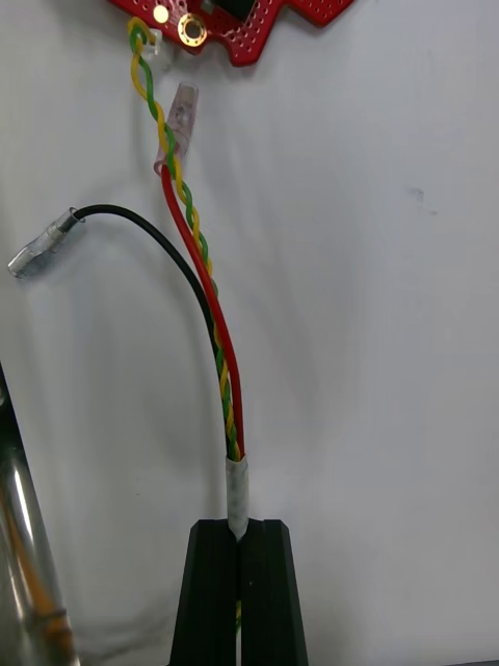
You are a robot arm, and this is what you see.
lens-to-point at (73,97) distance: 9.4 centimeters.
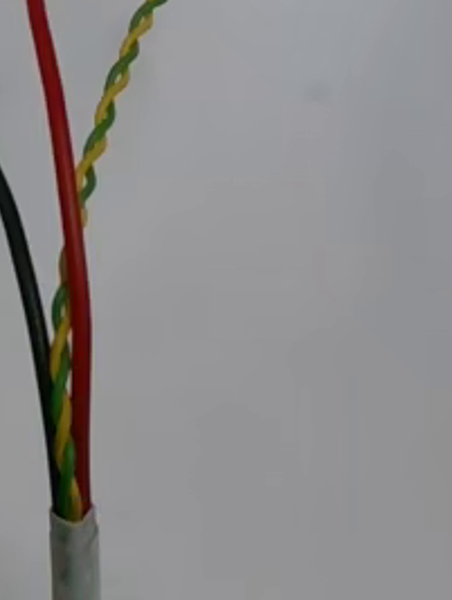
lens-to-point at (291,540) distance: 21.7 centimeters.
